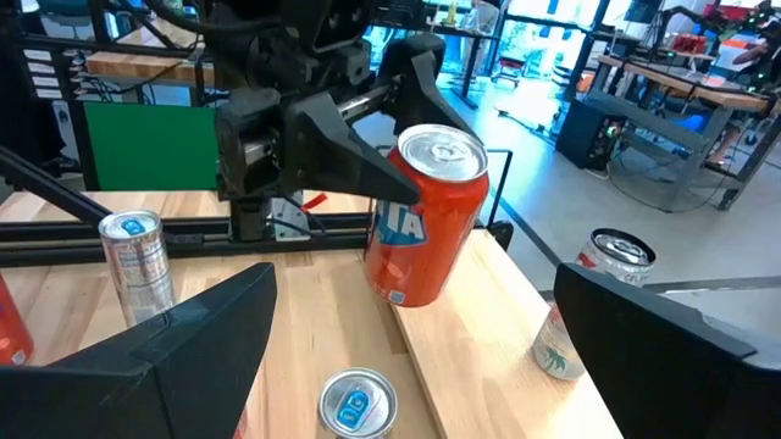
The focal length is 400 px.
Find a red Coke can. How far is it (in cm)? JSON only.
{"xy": [22, 345], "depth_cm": 38.2}
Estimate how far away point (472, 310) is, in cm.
47.6
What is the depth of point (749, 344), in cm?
6.4
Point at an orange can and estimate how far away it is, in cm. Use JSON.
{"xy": [421, 231], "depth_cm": 23.0}
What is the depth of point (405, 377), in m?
0.436
